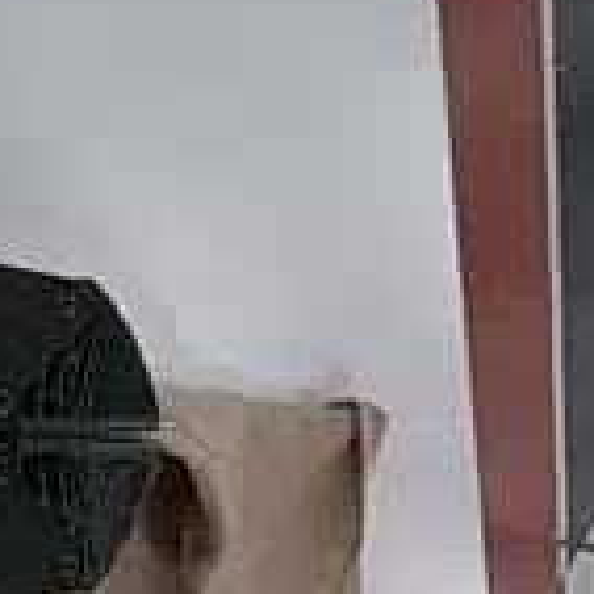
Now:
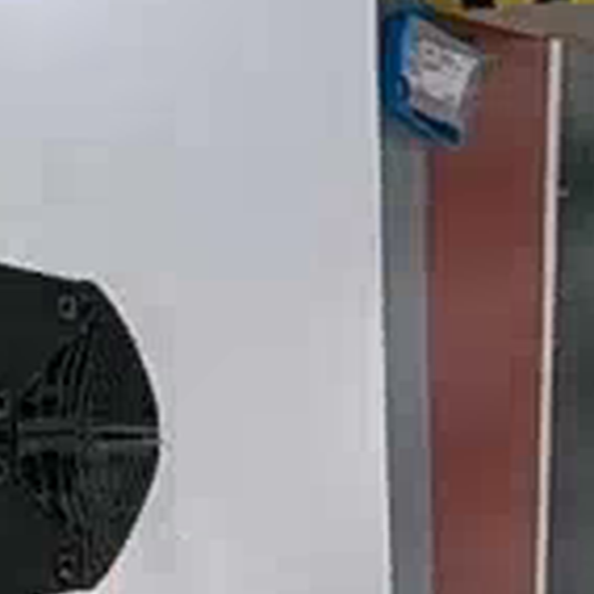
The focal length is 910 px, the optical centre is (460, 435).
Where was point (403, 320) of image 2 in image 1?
hidden
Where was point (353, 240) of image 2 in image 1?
out of view
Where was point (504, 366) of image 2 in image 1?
[504, 100]
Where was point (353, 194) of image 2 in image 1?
out of view
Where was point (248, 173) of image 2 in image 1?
out of view
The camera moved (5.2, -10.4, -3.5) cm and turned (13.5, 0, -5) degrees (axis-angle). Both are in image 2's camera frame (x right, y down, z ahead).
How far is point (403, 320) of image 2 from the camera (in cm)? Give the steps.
Match in image 1: hidden, so can't triangulate
Depth by eye: about 227.0 cm
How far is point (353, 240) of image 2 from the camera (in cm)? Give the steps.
Match in image 1: out of view, so can't triangulate
Depth by eye: about 55.2 cm
